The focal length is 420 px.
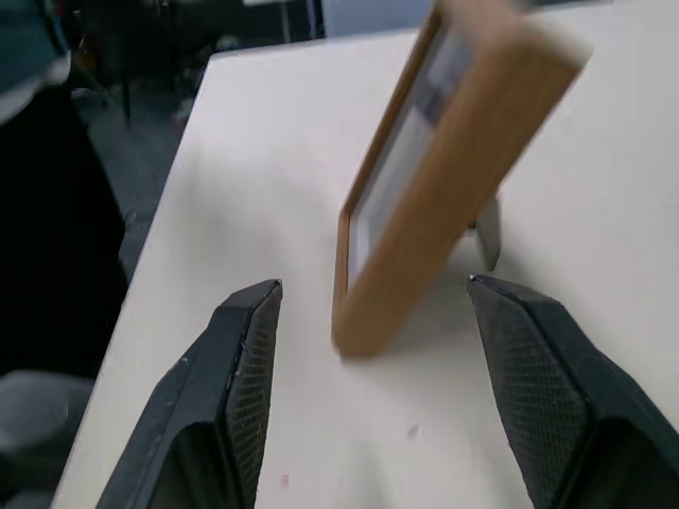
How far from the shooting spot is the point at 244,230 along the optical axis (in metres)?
0.305

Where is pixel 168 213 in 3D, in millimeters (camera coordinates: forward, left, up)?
(333, 133, 32)

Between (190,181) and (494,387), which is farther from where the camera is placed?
(190,181)

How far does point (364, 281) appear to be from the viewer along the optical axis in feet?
0.567

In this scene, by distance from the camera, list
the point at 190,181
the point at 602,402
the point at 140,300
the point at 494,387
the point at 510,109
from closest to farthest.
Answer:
the point at 602,402 → the point at 494,387 → the point at 510,109 → the point at 140,300 → the point at 190,181

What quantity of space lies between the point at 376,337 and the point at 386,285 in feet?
0.106

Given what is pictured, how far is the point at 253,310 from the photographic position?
7.8cm

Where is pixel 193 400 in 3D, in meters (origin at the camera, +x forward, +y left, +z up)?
(0.061, 0.021, -0.022)

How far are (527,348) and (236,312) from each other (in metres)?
0.052

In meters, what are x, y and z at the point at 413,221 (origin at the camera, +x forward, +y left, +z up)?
(0.151, -0.028, 0.012)

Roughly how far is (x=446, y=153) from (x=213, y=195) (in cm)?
25.1

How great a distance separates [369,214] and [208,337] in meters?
0.170

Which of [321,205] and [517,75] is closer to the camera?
[517,75]

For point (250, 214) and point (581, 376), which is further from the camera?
point (250, 214)

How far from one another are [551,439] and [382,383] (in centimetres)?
13.0

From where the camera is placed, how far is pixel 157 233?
314 millimetres

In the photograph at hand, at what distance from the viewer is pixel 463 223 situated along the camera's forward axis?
15.0 cm

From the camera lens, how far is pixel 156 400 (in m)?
0.063

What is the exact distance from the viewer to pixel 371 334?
189mm

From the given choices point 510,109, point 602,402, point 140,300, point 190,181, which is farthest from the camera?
point 190,181

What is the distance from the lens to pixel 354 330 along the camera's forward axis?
189 millimetres

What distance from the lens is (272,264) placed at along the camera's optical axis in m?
0.274

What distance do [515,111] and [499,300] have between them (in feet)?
0.221
